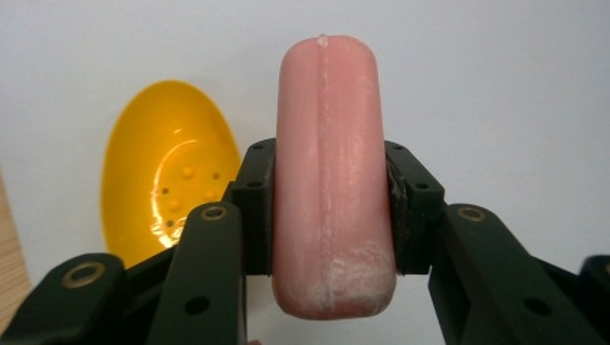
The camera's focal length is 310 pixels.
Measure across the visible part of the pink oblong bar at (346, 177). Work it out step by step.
Physical size ≈ 3.2 cm
Endpoints: (275, 177), (386, 177)
Size in pixels = 386 − 275 = 111 px
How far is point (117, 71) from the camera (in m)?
0.238
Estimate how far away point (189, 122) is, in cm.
18.9
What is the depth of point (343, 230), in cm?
8.1
